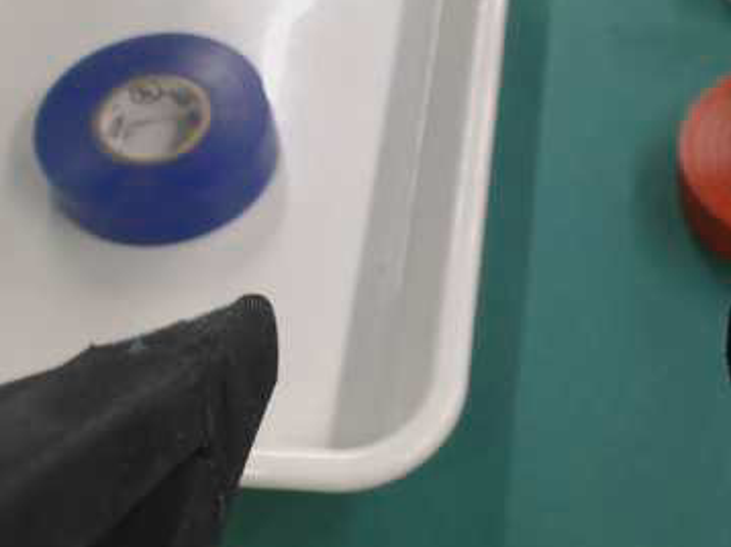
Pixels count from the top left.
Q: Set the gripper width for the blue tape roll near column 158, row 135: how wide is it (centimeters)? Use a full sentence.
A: A gripper closing on the blue tape roll near column 158, row 135 needs an opening of about 7.2 centimeters.
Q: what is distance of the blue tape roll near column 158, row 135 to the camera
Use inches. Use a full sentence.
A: Relative to the camera, the blue tape roll near column 158, row 135 sits at a depth of 16.7 inches.
